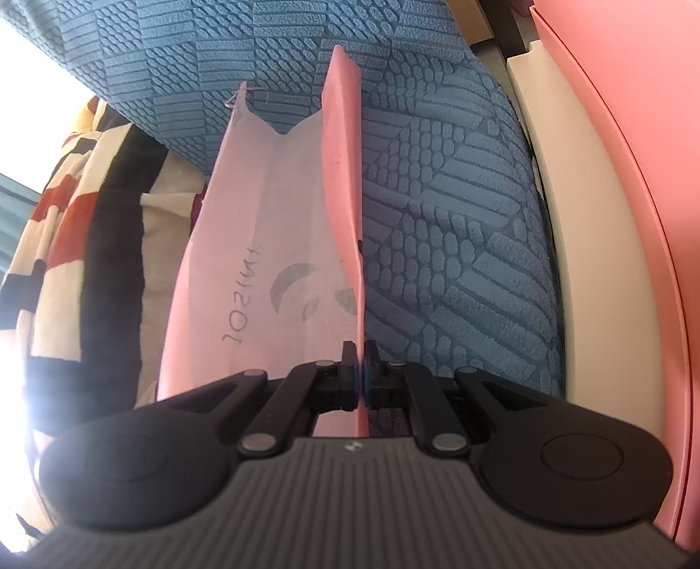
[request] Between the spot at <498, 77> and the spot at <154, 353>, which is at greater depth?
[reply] The spot at <154, 353>.
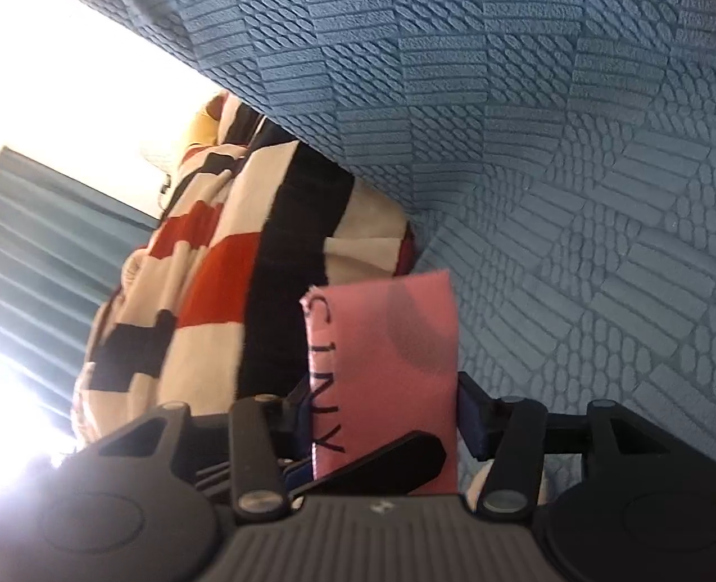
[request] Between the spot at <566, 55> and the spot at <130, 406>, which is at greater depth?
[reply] The spot at <130, 406>.
